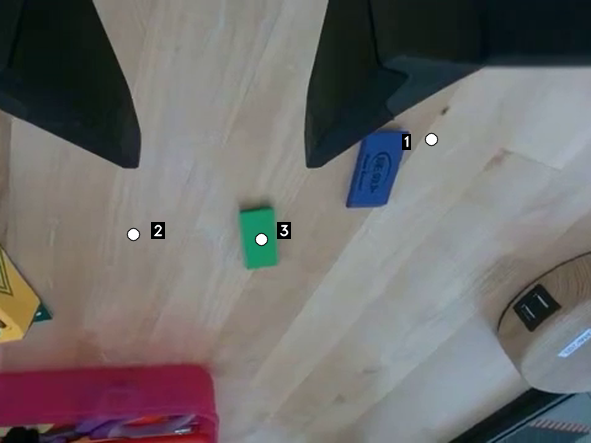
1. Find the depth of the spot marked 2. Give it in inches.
8.4
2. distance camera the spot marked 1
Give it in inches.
8.3
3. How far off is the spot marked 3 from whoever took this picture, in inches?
8.9
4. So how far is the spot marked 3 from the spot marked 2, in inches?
2.8
